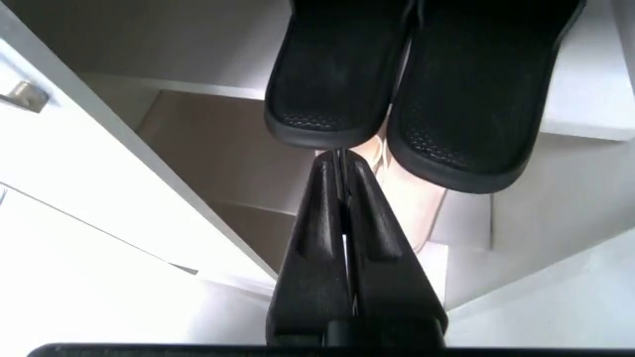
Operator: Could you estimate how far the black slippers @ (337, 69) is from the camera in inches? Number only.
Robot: 8.8
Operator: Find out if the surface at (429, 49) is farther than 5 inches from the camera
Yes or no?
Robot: Yes.
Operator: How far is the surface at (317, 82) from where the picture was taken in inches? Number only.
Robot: 8.8
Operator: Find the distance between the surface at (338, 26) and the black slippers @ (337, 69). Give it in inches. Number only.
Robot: 1.6
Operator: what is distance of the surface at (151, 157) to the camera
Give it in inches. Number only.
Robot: 10.9
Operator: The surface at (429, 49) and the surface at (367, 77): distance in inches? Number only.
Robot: 1.8
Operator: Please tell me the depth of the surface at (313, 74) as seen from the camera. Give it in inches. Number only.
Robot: 8.9
